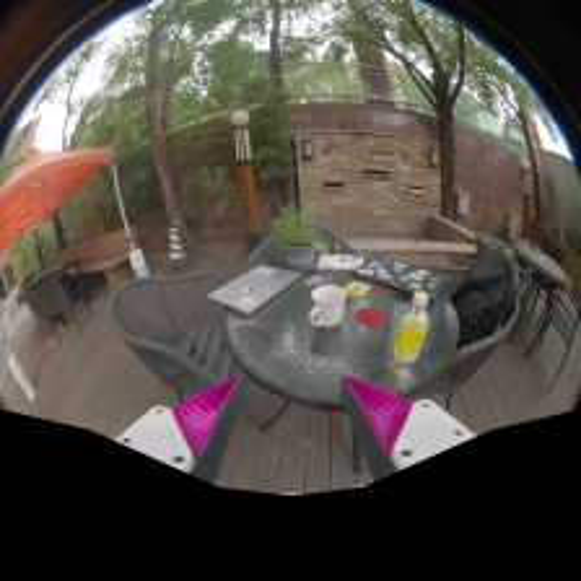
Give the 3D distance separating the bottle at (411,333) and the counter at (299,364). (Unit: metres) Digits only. 0.26
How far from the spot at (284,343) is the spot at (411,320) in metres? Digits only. 0.31
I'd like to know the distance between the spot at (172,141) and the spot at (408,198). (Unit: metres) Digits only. 4.17
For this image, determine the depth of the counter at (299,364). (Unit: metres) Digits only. 0.49
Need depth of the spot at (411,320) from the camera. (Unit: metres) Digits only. 0.42
